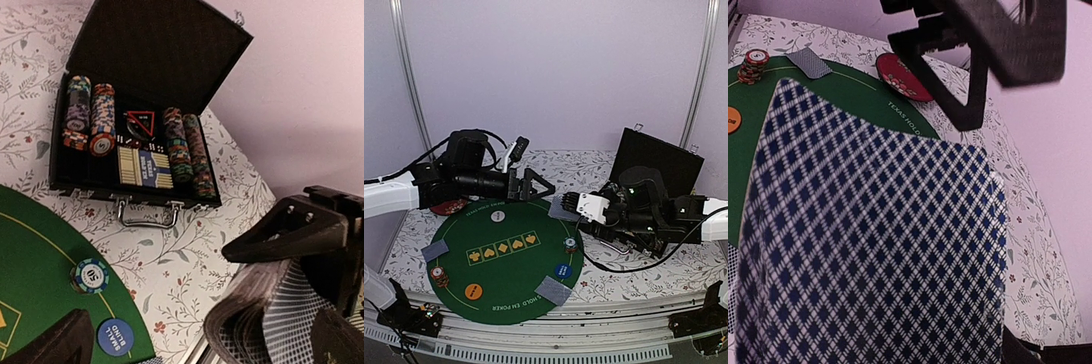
For the deck at (268,322), what's the left/right correction for the gripper?
Roughly 1.2 inches to the right.
How much farther forward along the gripper's pointing direction is the deck at (268,322) than the fingertips?
0.5 inches more.
Report the depth value at the open black case at (140,120).
Around 18.0 inches.
